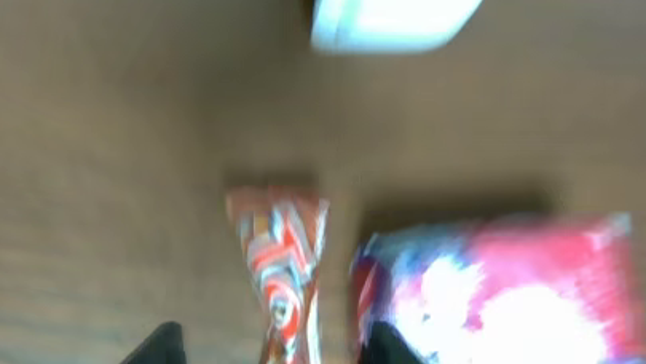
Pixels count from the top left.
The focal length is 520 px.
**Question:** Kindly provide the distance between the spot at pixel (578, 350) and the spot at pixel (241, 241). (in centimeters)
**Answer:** 15.3 cm

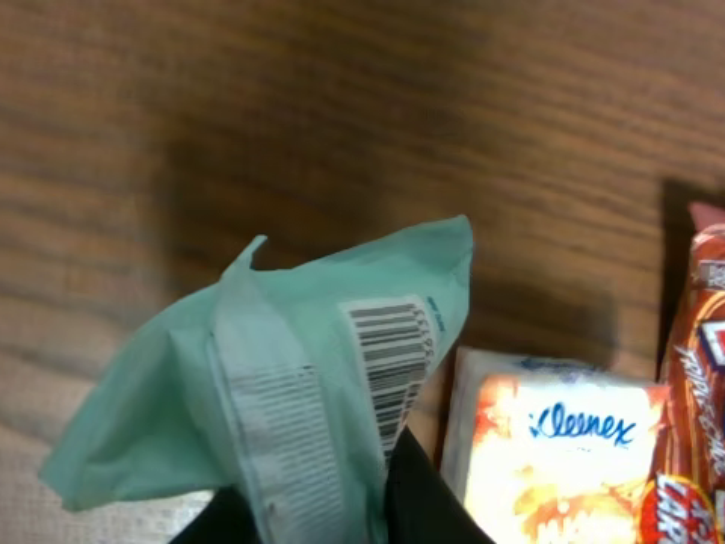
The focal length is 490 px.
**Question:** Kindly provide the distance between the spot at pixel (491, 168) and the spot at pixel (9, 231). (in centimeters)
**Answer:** 12.8 cm

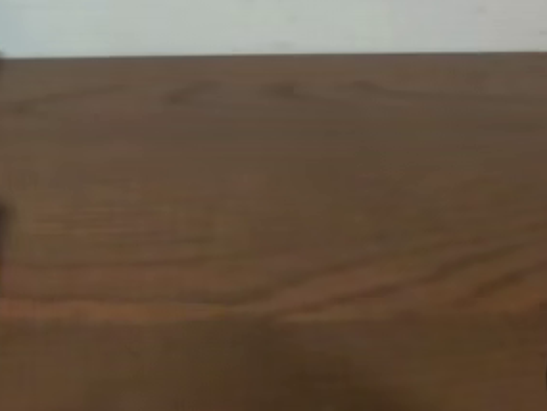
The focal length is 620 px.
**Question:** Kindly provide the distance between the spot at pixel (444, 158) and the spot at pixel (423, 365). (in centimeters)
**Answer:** 19.2 cm

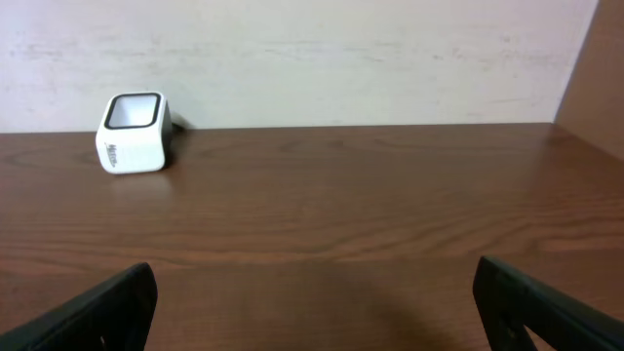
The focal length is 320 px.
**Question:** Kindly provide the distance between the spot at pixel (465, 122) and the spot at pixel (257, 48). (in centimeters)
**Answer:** 41.6 cm

